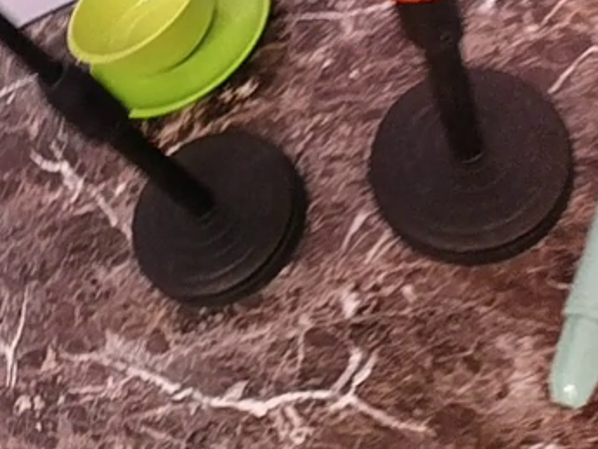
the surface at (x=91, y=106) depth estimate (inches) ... 9
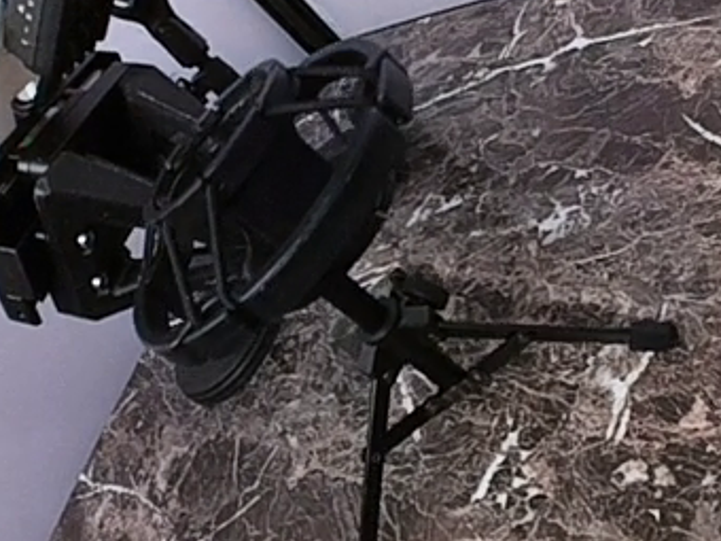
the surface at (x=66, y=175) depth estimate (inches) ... 9
